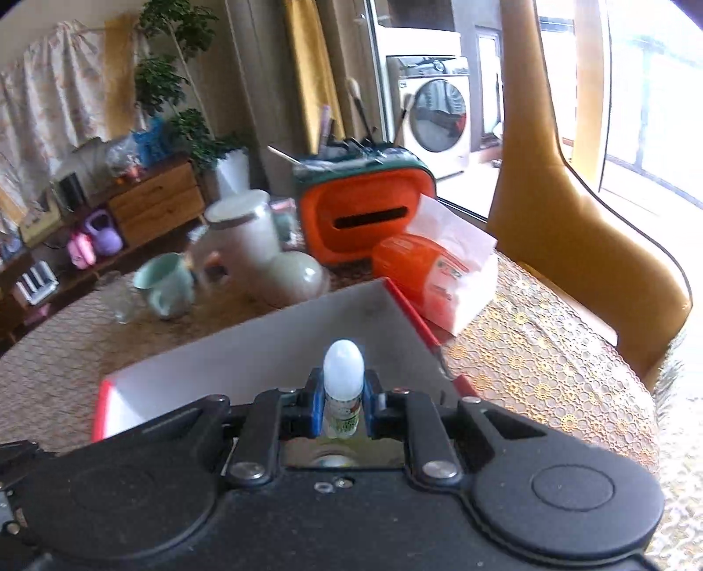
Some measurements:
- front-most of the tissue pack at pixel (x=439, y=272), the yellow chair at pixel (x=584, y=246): the tissue pack
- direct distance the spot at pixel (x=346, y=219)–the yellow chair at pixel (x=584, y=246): 0.572 metres
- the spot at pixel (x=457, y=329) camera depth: 0.342 metres
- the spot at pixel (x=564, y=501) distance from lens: 0.041 metres
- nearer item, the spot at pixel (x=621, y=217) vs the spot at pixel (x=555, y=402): the spot at pixel (x=555, y=402)
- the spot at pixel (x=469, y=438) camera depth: 0.075 metres
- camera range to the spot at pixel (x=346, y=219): 0.409 metres
